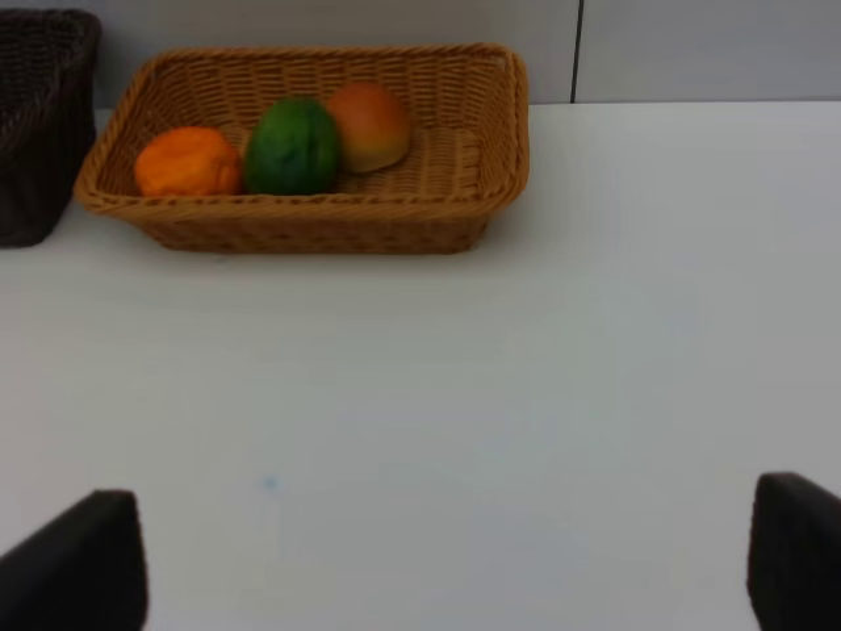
<question>Compute the real length of the tan basket at (316, 225). Measure in millimeters.</question>
<answer>289 mm.</answer>
